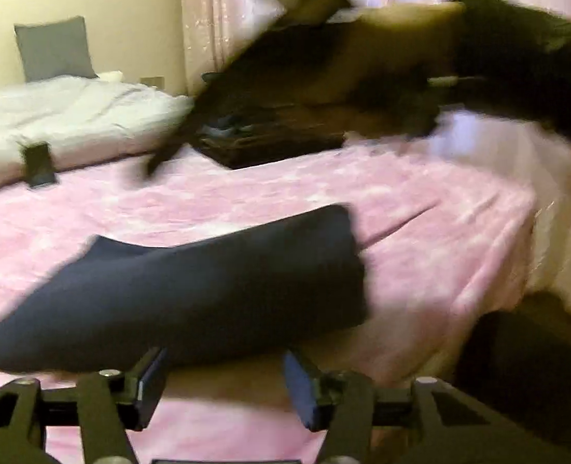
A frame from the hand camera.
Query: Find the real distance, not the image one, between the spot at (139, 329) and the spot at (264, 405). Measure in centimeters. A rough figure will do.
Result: I get 10cm.
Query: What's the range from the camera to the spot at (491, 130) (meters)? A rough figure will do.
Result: That's 1.19m.
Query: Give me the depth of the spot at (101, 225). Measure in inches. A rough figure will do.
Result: The spot at (101, 225) sits about 21in away.
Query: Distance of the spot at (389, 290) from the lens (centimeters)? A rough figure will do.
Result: Close to 35cm.
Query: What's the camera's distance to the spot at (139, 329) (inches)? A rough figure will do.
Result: About 9in from the camera.
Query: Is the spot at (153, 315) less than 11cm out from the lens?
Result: No
